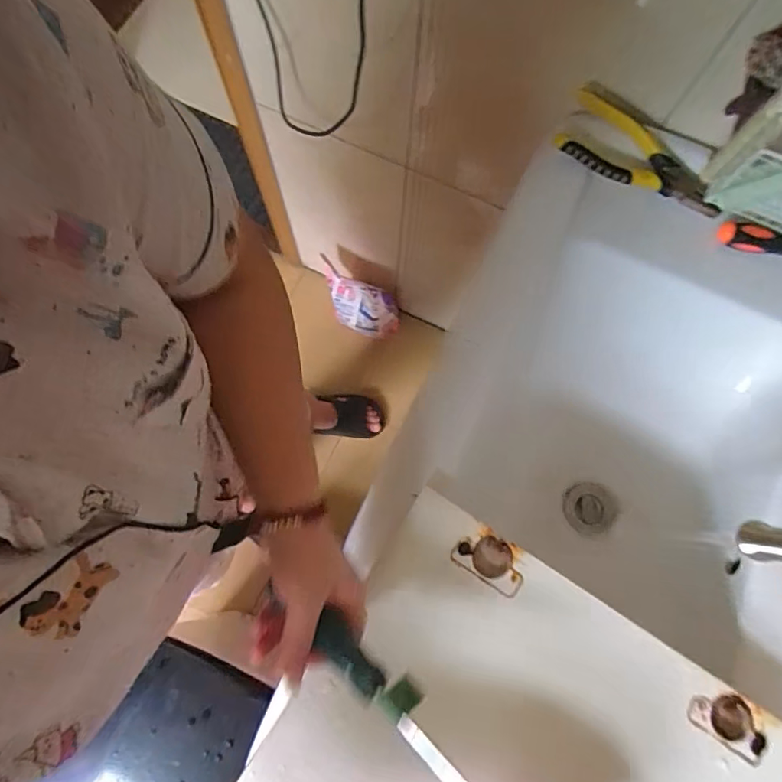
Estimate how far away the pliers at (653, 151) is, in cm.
53.4
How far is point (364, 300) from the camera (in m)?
1.259
